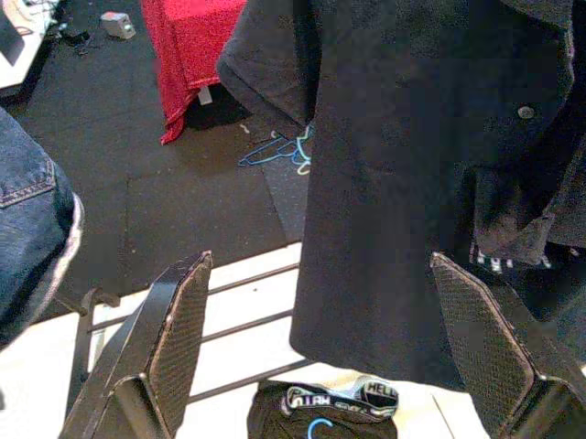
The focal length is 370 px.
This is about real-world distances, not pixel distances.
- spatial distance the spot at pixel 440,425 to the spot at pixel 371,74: 29 inches
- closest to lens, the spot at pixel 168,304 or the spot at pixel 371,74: the spot at pixel 168,304
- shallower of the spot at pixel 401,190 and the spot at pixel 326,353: the spot at pixel 401,190
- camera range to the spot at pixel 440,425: 29 inches
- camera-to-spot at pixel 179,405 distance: 3 inches
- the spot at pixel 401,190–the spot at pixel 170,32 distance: 42 inches
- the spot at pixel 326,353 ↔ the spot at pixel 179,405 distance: 18 inches
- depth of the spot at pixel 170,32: 45 inches
